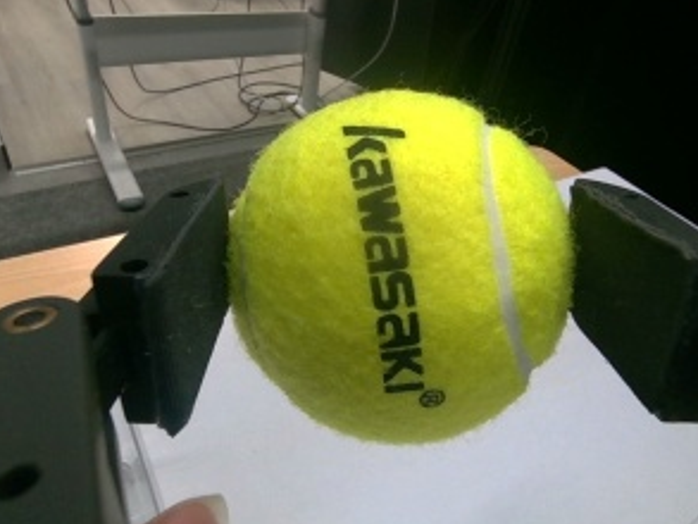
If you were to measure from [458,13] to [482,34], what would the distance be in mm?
109

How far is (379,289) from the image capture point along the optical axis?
0.068 m

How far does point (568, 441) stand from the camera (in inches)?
12.70

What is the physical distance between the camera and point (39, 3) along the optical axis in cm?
275.0

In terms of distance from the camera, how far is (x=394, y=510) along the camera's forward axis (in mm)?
274

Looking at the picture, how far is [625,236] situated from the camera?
3.36 inches

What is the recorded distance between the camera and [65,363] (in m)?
0.064

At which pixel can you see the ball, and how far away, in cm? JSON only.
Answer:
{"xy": [401, 265], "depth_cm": 6.8}

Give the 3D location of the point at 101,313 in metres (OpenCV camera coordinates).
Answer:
(-0.035, 0.007, 0.075)

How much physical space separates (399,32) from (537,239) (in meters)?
1.922

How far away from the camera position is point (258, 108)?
216.2 centimetres

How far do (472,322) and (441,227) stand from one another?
0.014 metres

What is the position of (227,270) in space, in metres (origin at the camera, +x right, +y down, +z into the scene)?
(-0.022, 0.002, 0.096)

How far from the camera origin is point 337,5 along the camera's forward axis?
194.6 cm

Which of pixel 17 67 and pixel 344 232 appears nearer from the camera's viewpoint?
pixel 344 232

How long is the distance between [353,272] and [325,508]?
23.9 centimetres

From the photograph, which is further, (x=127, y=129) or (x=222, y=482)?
(x=127, y=129)

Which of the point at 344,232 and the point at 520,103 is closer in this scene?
the point at 344,232
